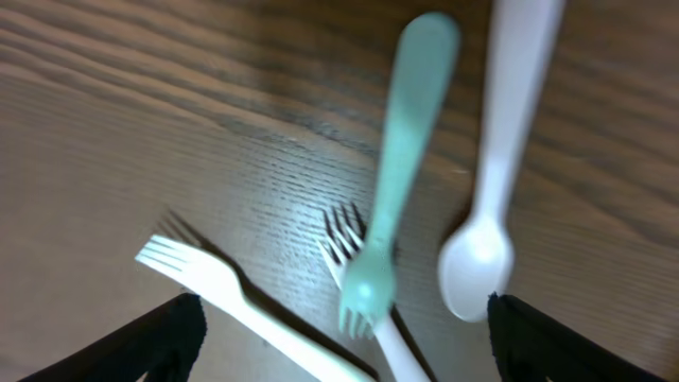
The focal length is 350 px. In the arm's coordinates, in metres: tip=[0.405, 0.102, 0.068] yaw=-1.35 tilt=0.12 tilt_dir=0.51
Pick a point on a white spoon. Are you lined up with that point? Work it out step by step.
White spoon: at (477, 253)
Where the gripper would land: (346, 205)
Offset right in the image ~ 0.065 m
Offset up in the image ~ -0.021 m
Image right, in the arm's axes = (cos(yaw), sin(yaw)) = (cos(-1.35), sin(-1.35)) = (0.219, -0.976)
Image up, in the arm's axes = (-sin(yaw), cos(yaw)) = (0.976, 0.219)
Move = offset right * image right + offset up * image up = 0.065 * (0.219, -0.976) + (-0.021) * (0.976, 0.219) = (-0.006, -0.068) m
New position = tip + move = (0.405, 0.102) + (-0.006, -0.068) = (0.399, 0.034) m
Length of the move = sqrt((-0.006)**2 + (-0.068)**2) = 0.068 m
Lined up (within 0.02 m)? 0.068 >= 0.02, so no
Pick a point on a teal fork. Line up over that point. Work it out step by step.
Teal fork: at (430, 36)
Where the gripper would land: (346, 205)
Offset right in the image ~ 0.033 m
Offset up in the image ~ 0.076 m
Image right, in the arm's axes = (cos(yaw), sin(yaw)) = (cos(-1.35), sin(-1.35)) = (0.219, -0.976)
Image up, in the arm's axes = (-sin(yaw), cos(yaw)) = (0.976, 0.219)
Move = offset right * image right + offset up * image up = 0.033 * (0.219, -0.976) + 0.076 * (0.976, 0.219) = (0.081, -0.016) m
New position = tip + move = (0.405, 0.102) + (0.081, -0.016) = (0.486, 0.086) m
Length of the move = sqrt(0.081**2 + (-0.016)**2) = 0.083 m
Lined up to begin with (within 0.02 m)? 0.083 >= 0.02, so no
